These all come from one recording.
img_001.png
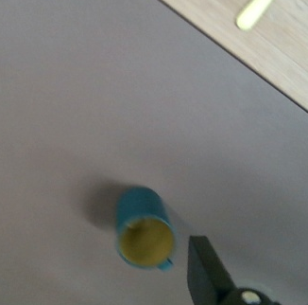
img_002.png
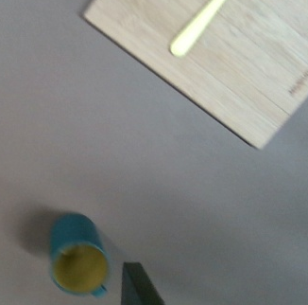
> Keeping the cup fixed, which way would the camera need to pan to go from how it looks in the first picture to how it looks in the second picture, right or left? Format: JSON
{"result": "right"}
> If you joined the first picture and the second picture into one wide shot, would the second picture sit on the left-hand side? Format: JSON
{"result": "no"}
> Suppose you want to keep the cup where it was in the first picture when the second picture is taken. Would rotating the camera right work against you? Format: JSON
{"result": "yes"}
